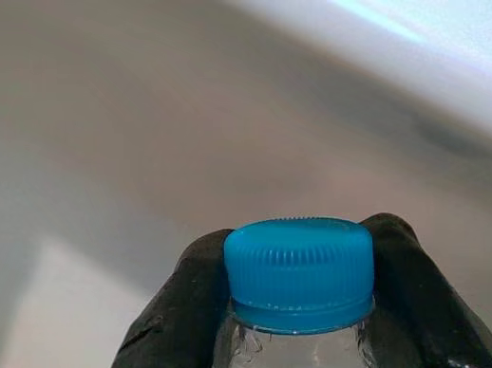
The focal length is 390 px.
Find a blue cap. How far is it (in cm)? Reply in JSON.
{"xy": [298, 276], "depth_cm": 7.1}
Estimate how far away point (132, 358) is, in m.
0.059
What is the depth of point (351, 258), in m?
0.073
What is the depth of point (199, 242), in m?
0.081
